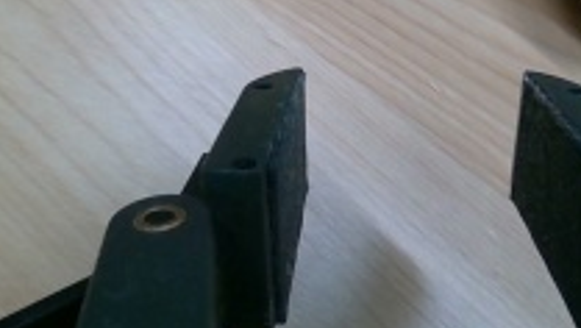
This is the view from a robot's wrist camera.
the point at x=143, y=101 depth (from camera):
12.8cm
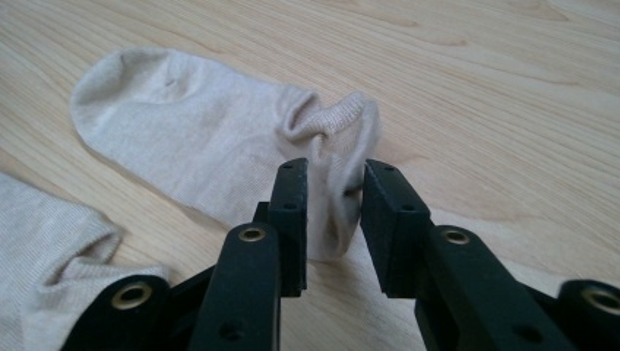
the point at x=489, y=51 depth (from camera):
19.3cm
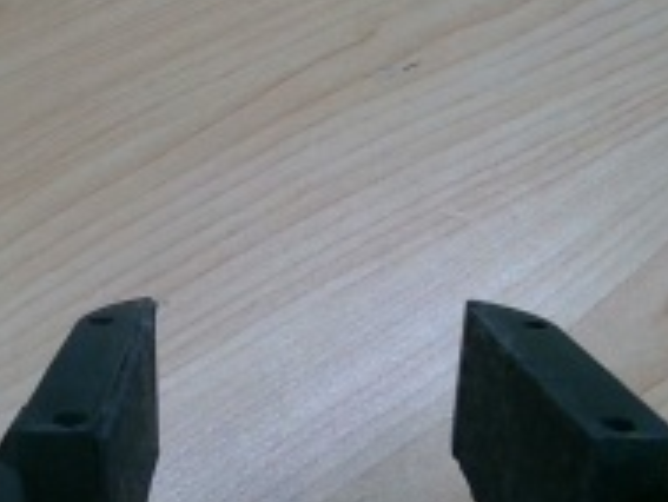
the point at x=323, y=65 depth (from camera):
24.7cm
